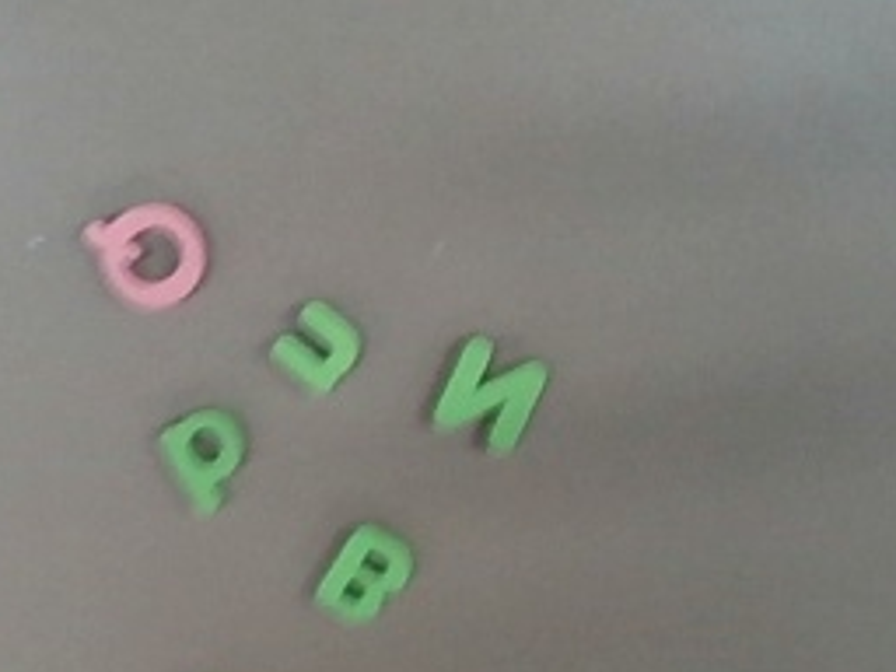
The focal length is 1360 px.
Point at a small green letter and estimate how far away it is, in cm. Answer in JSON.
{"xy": [488, 397], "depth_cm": 45.7}
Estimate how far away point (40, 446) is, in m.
0.459
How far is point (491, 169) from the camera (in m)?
0.443
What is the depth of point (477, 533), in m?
0.475
